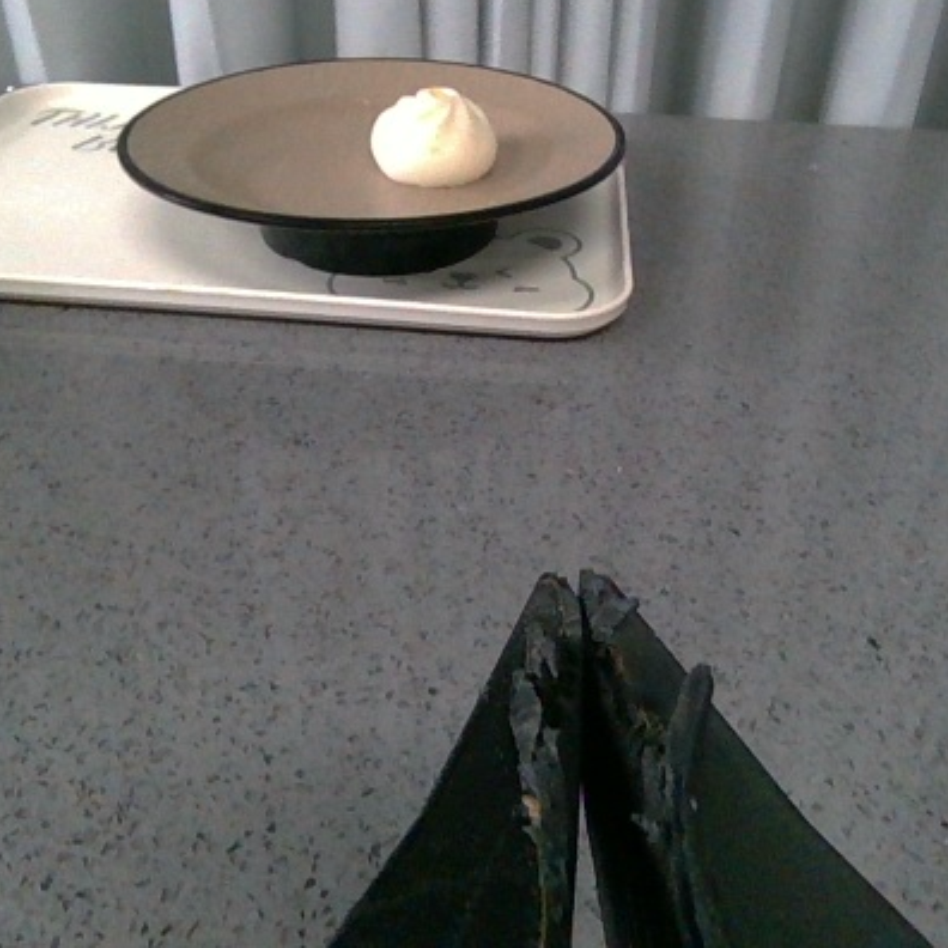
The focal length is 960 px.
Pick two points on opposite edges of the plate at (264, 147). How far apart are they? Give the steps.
Physical span ~ 20.6 cm
Opposite edges: (118, 154), (608, 176)
Span in pixels = sqrt((608 - 118)**2 + (176 - 154)**2) = 490 px
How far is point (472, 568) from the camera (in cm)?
26.7
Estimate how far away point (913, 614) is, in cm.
25.5
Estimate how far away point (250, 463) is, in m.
0.305
